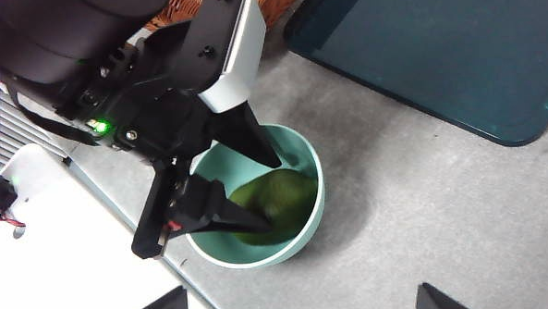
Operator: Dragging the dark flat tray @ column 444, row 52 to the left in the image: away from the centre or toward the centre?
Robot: Toward the centre
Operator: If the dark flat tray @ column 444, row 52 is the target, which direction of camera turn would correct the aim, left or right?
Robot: Right
